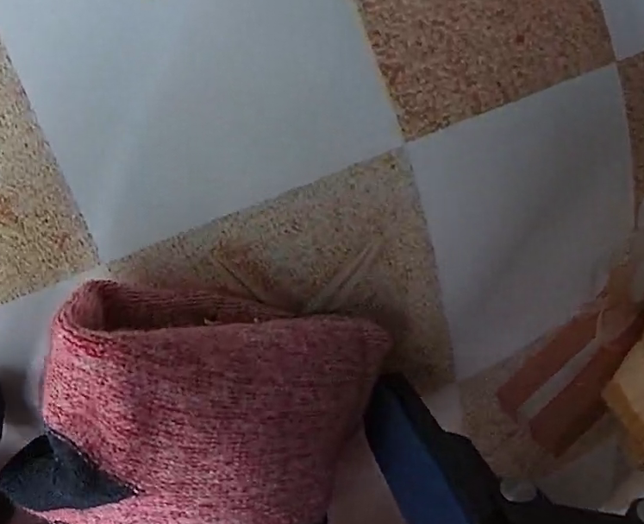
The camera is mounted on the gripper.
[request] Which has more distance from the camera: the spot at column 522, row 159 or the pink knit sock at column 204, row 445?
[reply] spot at column 522, row 159
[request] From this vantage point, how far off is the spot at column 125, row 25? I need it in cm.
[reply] 9.0
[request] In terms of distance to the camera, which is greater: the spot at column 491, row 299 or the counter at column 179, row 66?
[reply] spot at column 491, row 299
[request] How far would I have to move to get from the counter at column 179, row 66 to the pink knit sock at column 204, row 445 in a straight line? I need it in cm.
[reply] 7.0
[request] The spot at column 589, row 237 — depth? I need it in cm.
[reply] 13.8
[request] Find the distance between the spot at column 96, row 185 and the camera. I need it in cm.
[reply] 9.9
